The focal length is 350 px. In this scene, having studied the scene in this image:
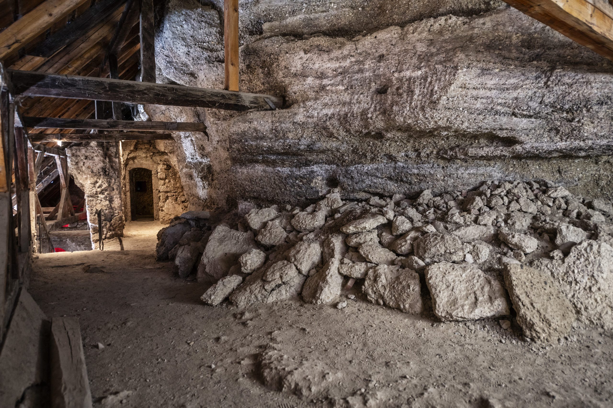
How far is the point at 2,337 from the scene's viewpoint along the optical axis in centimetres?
213

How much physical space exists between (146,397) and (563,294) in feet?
10.8

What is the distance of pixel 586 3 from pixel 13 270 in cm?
495

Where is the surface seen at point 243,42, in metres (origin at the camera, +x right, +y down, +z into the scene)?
(-0.86, -2.21, 4.75)

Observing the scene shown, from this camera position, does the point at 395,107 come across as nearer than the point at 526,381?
No

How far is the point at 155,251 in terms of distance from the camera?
727 cm

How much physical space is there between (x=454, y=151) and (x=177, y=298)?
375cm

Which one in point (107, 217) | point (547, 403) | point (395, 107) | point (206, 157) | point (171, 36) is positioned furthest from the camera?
point (107, 217)

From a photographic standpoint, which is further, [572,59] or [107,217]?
[107,217]

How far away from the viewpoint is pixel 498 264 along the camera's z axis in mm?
3158

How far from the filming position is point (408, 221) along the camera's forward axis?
383cm

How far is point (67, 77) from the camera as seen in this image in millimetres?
3279

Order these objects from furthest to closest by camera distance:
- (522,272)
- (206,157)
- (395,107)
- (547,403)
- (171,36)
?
(206,157)
(171,36)
(395,107)
(522,272)
(547,403)

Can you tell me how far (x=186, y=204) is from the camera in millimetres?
12180

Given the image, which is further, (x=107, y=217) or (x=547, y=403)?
(x=107, y=217)

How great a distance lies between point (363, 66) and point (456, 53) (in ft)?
3.42

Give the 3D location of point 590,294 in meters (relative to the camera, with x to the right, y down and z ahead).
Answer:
(2.35, 0.75, 2.87)

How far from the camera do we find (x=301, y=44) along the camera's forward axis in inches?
175

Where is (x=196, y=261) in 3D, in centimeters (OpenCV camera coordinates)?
(-164, 87, 519)

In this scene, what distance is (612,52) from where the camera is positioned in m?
2.70

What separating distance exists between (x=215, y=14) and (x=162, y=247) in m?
3.96

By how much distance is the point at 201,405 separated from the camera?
217cm

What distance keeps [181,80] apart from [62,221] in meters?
9.08
